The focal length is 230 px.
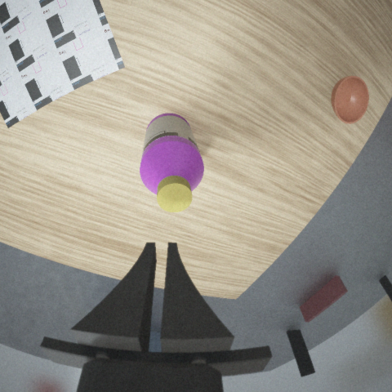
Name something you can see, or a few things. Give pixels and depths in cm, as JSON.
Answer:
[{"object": "bowl", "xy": [349, 99], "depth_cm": 31.6}, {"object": "bottle", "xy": [170, 162], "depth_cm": 20.7}]

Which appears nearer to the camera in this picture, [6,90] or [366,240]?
[6,90]

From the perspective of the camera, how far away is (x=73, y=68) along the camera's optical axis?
0.813 feet

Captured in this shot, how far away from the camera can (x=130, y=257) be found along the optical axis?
45.6cm

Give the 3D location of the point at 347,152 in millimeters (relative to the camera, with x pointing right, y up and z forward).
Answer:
(291, 83, 380)

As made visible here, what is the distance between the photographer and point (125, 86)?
0.907 ft

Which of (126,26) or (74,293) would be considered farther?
(74,293)

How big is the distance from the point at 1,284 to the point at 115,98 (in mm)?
2210

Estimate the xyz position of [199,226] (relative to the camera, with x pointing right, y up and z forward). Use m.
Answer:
(0.007, -0.057, 0.432)

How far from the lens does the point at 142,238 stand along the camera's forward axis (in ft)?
1.416

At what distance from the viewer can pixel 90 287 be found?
5.094 ft

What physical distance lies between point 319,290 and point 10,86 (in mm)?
2659

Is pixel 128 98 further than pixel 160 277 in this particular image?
No

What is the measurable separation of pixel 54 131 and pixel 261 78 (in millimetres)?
307

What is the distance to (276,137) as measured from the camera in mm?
348

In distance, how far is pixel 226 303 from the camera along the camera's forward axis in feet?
6.220

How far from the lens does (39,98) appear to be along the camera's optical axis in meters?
0.259

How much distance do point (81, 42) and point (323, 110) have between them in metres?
0.371
